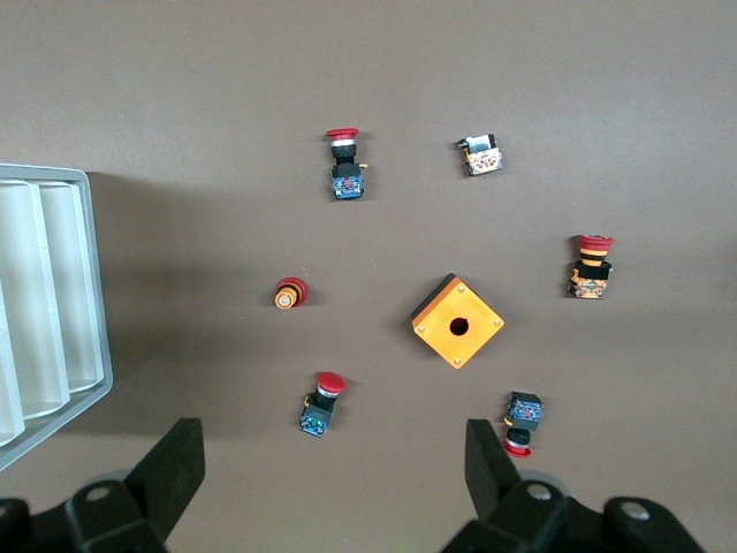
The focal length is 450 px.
Q1. Say the depth of the surface at 204,165. Round it. Answer in a sentence.
A1. Its depth is about 54 centimeters.

Q2. Depth to the surface at 88,168, please. Round it. Answer in a sentence.
A2. Its depth is about 54 centimeters.

Q3. Camera distance of the surface at 511,111? Round it. Tell me briefly.
A3. Somewhere near 52 centimeters.

Q4. Say the depth of the surface at 554,313. Round it. Tell me briefly.
A4. Looks like 57 centimeters.

Q5. Give me the range from the camera to the surface at 283,216. Round it. Tell me briefly.
A5. Depth: 55 centimeters.

Q6. Find the real distance, not the image one, between the surface at 511,111 and the surface at 88,168. Round it. Tell me briefly.
A6. About 51 centimeters.

